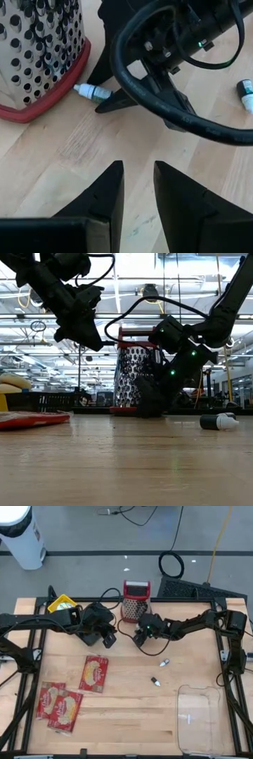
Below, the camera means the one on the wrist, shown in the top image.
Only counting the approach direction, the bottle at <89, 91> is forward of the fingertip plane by 18.3 cm.
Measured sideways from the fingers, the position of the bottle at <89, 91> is 4.5 cm to the left.
